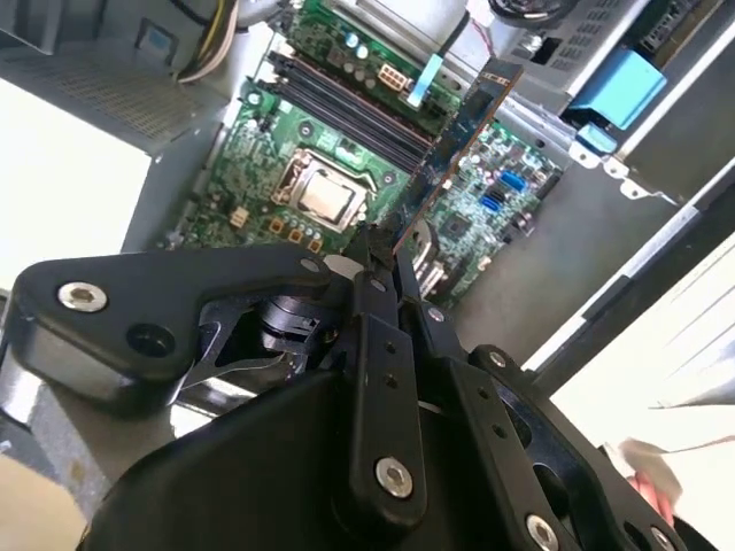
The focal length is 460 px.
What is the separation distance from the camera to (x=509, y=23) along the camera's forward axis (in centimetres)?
27.5

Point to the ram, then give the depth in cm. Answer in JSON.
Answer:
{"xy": [453, 142], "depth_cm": 14.7}

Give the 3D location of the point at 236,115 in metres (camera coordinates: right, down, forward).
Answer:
(-0.101, -0.124, 0.351)

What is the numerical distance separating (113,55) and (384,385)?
321mm

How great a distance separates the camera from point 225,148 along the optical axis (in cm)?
35.7

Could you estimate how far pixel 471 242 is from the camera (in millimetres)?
400

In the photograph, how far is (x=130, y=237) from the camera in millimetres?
249

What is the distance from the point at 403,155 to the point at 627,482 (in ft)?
0.980

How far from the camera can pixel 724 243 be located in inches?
8.73

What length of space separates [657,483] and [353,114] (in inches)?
36.31

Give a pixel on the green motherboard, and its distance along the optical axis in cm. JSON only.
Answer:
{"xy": [265, 149], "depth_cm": 35.7}

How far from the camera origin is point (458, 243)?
40.0 cm

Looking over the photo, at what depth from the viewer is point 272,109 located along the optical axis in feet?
1.115

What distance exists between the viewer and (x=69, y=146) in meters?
0.213

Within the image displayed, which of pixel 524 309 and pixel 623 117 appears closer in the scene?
pixel 623 117

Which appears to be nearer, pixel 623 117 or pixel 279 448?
pixel 279 448

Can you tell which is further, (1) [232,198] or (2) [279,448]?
(1) [232,198]

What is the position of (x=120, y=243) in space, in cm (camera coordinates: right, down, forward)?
(-13.1, -1.6, 24.0)

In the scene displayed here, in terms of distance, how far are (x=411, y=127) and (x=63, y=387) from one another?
0.317 meters
